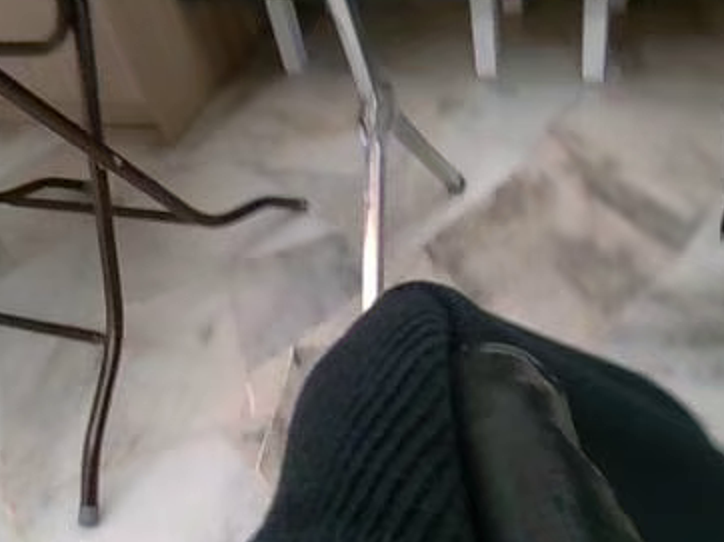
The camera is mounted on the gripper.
1. Point x=15, y=507 is how far from the camera? (in centimeters) Reply in plain English.
I'd estimate 105.4 centimeters.
2. Compute the depth of point x=375, y=427 in camera coordinates. (in centimeters) Reply in plain English.
Looks like 7.0 centimeters.
3. From point x=169, y=445, how far is point x=15, y=507? (in centimeters) Reply in plain English.
That's roughly 22.6 centimeters.
4. Could you work out the distance between point x=65, y=525 and point x=375, y=427? (in centimeters) Reply in plain English.
The distance is about 107.4 centimeters.
5. For this image, is point x=57, y=443 less than 50 centimeters away from the camera? Write 1 for yes and 0 for no.
0
6. Point x=169, y=445 is how far from the camera? (in centimeters) Reply in plain English.
About 107.6 centimeters.
